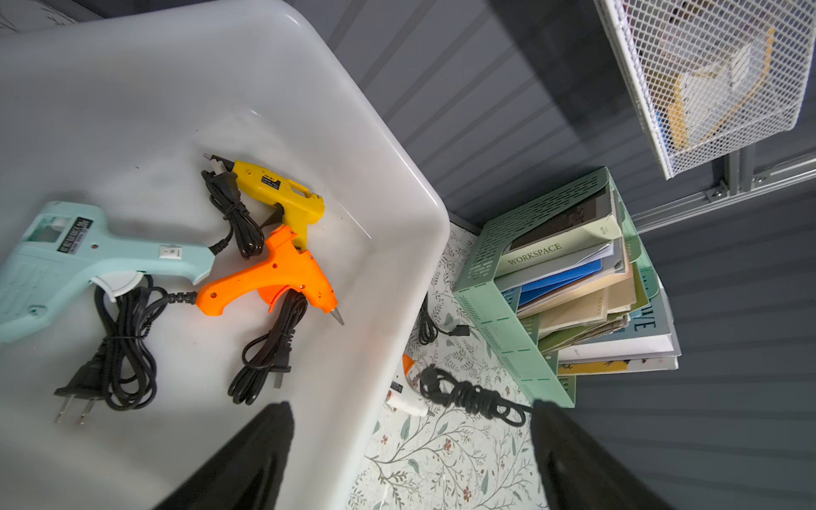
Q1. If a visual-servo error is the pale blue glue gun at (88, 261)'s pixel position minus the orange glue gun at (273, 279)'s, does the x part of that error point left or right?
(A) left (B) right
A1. A

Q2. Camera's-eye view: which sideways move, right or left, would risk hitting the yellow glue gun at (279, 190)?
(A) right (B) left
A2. B

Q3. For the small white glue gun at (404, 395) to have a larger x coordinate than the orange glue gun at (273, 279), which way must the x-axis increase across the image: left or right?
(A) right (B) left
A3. A

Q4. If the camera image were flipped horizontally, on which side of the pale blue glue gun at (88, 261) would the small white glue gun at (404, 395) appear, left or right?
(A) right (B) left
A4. B

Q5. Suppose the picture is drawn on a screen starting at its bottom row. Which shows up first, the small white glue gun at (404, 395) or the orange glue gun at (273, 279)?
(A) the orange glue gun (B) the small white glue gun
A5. B

